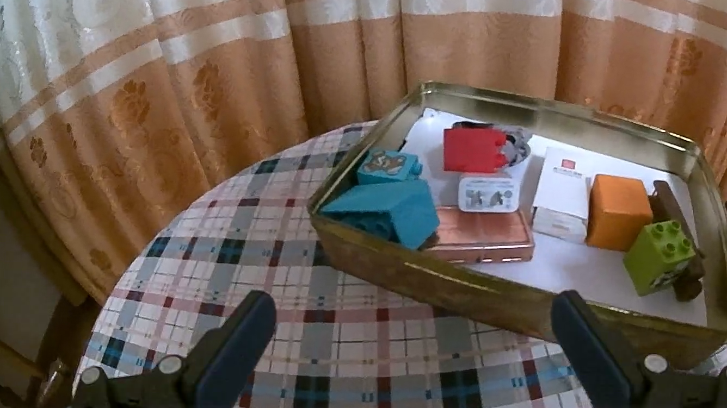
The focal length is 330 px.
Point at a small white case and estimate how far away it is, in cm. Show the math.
Pixel: (487, 195)
Opposite edges: (457, 193), (519, 195)
Span in pixels = √((519 - 457)² + (195 - 193)²) = 62 px
True span ≈ 4.0 cm
Depth = focal length · true span / span in pixels = 330 · 4.0 / 62 = 21.3 cm
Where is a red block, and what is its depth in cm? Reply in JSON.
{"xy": [471, 151], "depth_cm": 23.7}
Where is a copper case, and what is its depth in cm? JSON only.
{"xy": [482, 238], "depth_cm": 21.0}
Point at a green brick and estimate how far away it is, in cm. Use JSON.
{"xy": [659, 257], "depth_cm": 15.9}
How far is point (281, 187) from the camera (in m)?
0.290
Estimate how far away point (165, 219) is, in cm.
50.5
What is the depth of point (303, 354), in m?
0.179
